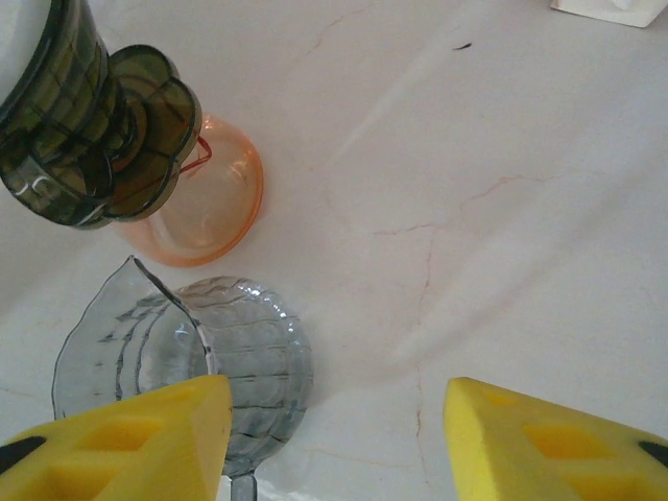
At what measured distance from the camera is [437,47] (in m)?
0.271

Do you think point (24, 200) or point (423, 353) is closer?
point (24, 200)

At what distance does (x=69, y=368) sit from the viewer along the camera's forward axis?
6.79 inches

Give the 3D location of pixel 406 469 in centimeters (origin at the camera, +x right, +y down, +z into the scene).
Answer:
(4.0, 11.7, 21.8)

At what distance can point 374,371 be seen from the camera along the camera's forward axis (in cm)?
23.4

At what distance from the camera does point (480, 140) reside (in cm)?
24.9

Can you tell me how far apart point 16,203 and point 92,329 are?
9.04 inches

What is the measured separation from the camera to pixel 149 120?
19.5 cm

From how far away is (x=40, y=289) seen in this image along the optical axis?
0.305 meters

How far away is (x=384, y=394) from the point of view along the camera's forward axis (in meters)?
0.229

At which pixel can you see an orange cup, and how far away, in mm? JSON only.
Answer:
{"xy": [214, 198], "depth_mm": 279}

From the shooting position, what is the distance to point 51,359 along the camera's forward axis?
28.8 cm

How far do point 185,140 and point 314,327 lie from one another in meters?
0.127

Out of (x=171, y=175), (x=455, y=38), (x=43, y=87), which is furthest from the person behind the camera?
(x=455, y=38)

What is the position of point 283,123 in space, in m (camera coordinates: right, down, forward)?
(-0.034, -0.089, 0.287)

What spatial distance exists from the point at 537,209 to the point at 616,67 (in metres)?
0.099

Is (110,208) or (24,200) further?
(110,208)

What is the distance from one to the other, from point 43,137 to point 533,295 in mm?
231
